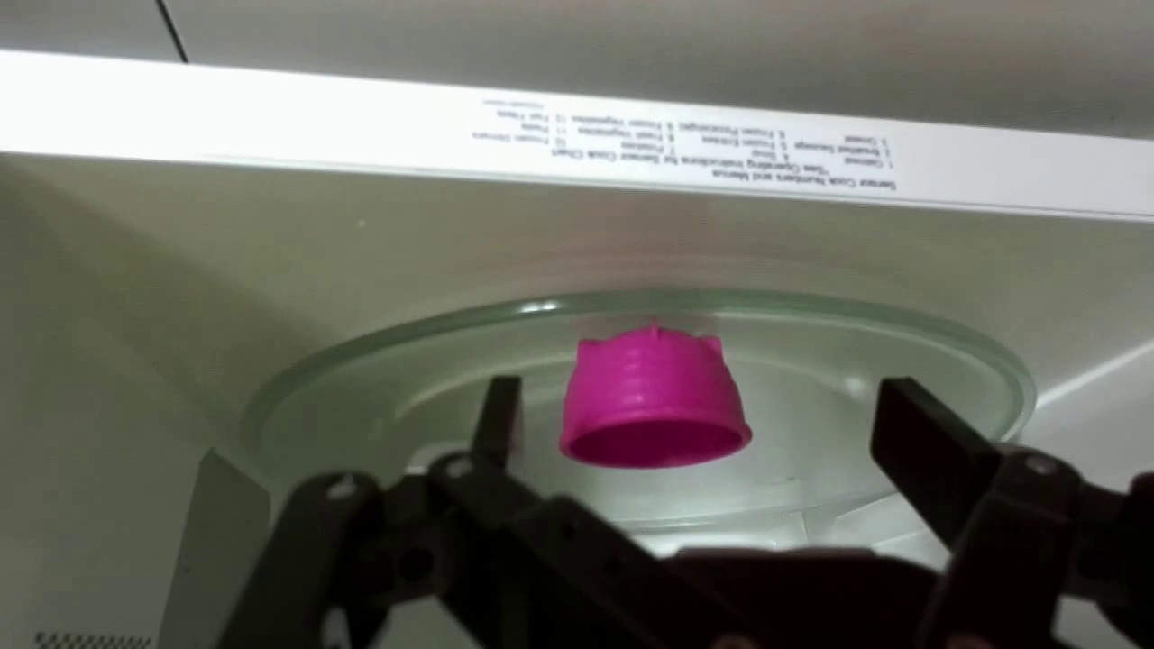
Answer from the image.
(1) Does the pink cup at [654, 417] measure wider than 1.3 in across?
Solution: yes
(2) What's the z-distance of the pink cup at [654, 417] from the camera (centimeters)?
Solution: approximately 18.4 cm
